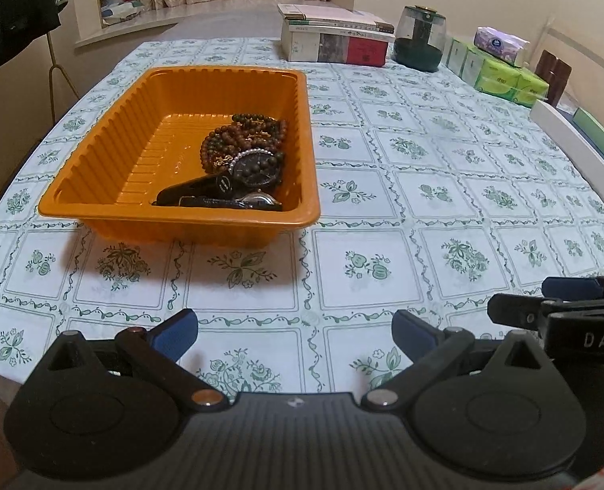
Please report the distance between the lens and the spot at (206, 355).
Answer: 0.179 meters.
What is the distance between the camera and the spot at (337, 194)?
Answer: 0.282 meters.
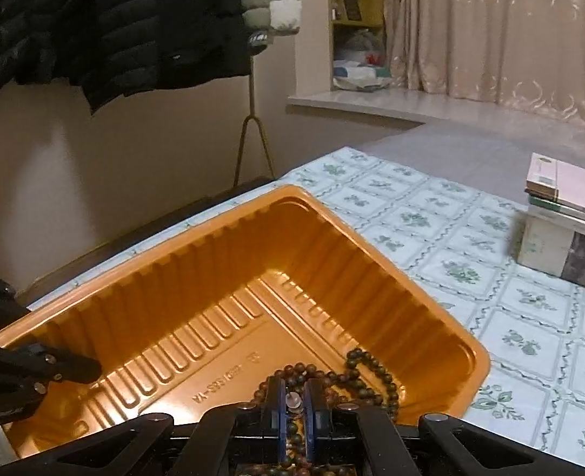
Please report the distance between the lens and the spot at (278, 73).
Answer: 1.631 meters.
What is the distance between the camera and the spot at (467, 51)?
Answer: 1.773 meters.
